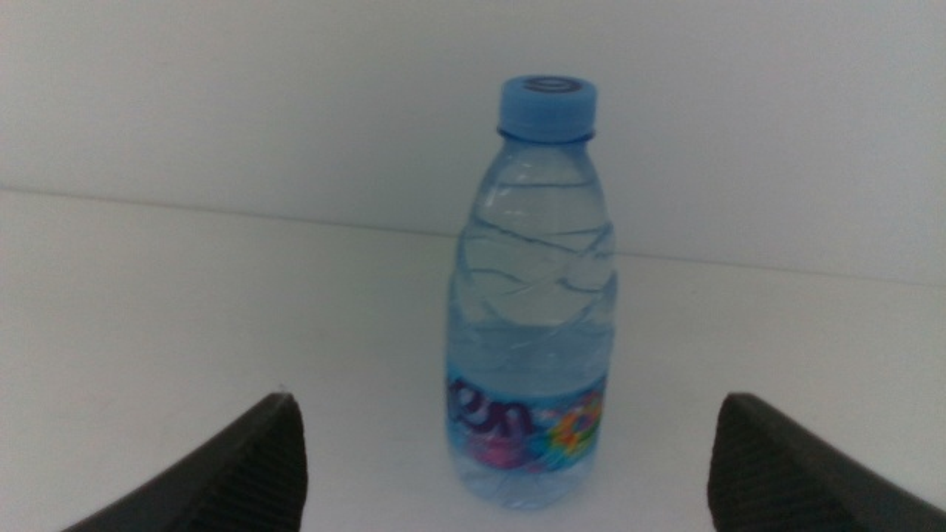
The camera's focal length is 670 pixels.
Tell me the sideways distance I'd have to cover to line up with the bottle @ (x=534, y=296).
Right: 0.6 in
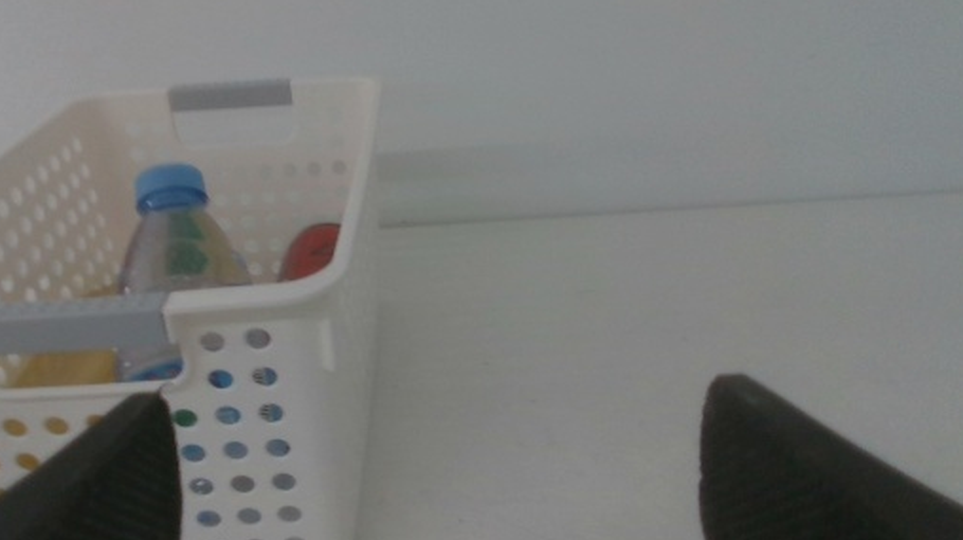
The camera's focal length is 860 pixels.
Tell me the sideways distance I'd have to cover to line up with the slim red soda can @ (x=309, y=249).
Left: 2.4 in
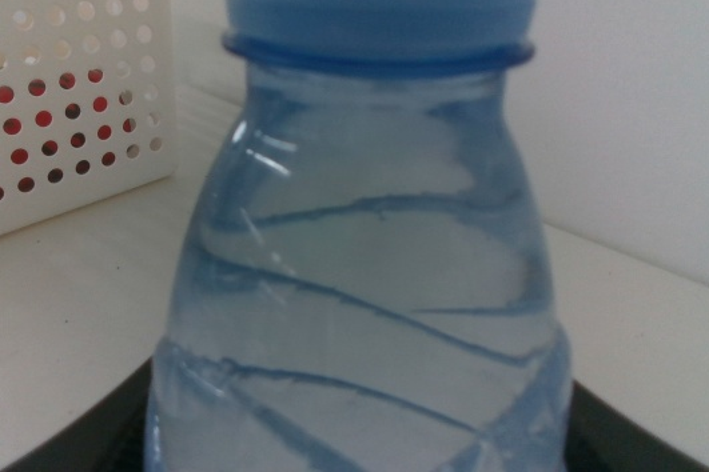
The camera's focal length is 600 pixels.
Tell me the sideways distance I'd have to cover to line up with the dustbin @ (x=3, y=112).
Left: 6.1 in
